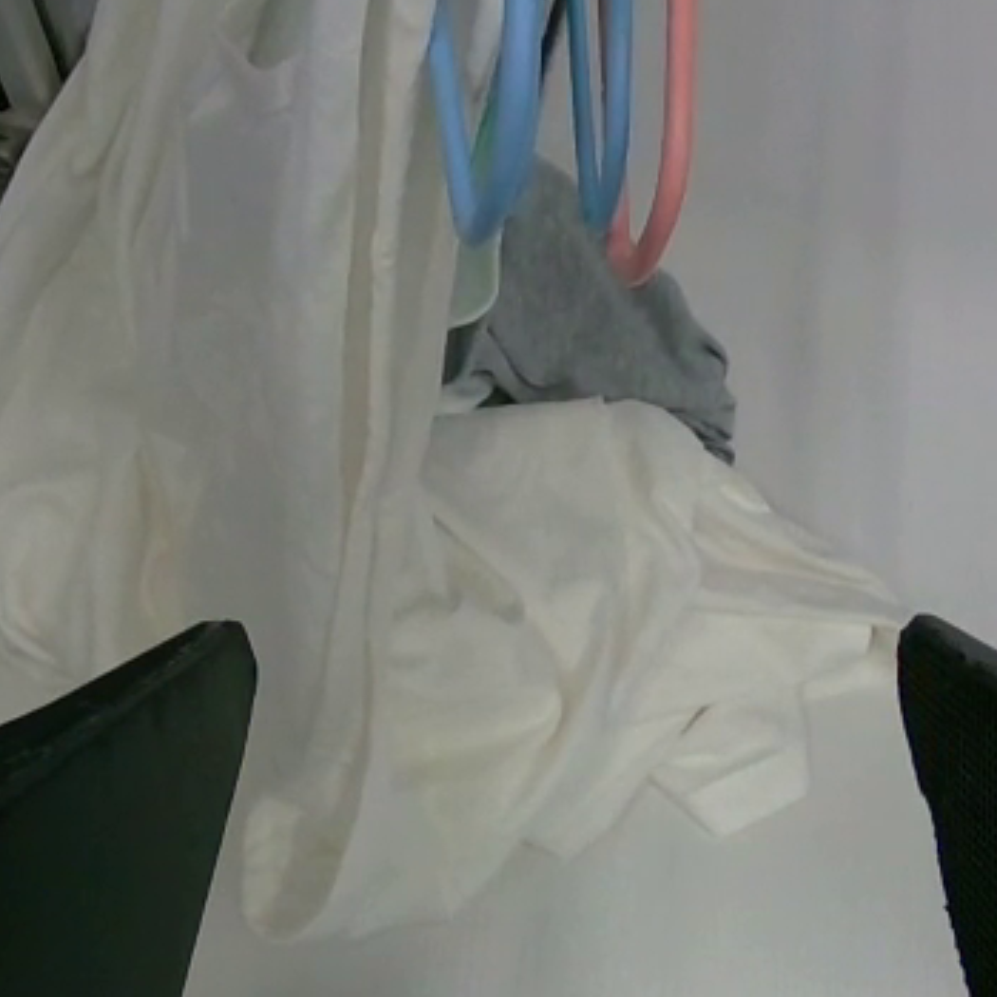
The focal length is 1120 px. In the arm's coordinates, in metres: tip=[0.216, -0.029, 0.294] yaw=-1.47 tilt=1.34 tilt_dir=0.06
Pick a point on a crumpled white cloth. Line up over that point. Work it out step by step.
Crumpled white cloth: pixel (630, 613)
Where the gripper would land: (453, 893)
Offset right in the picture: about 0.060 m
Offset up in the picture: about 0.099 m
Picture right, in the arm's axes = (cos(yaw), sin(yaw)) = (cos(-1.47), sin(-1.47)) = (0.101, -0.995)
Picture up, in the arm's axes = (-sin(yaw), cos(yaw)) = (0.995, 0.101)
Move = offset right * picture right + offset up * picture up = 0.060 * (0.101, -0.995) + 0.099 * (0.995, 0.101) = (0.105, -0.050) m
New position = tip + move = (0.216, -0.029) + (0.105, -0.050) = (0.321, -0.079) m
Distance to move = sqrt(0.105^2 + (-0.050)^2) = 0.116 m
Already lined up (within 0.02 m)? 0.116 >= 0.02, so no
